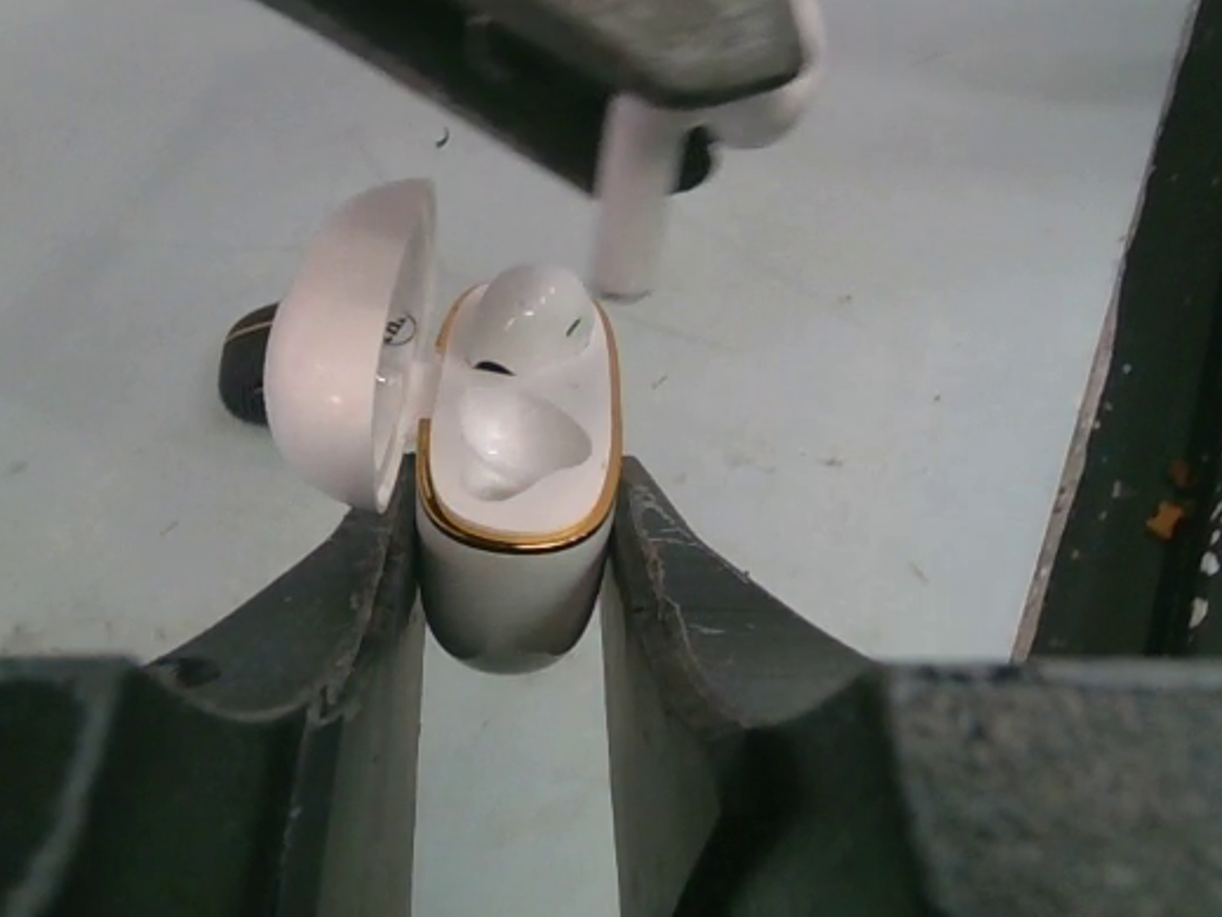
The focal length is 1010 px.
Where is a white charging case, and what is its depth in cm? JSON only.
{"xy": [379, 393], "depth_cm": 10.3}
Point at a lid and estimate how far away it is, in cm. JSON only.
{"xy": [346, 342], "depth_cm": 9.9}
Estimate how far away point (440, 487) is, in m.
0.10
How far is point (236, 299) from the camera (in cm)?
38.8
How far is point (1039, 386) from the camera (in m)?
0.28
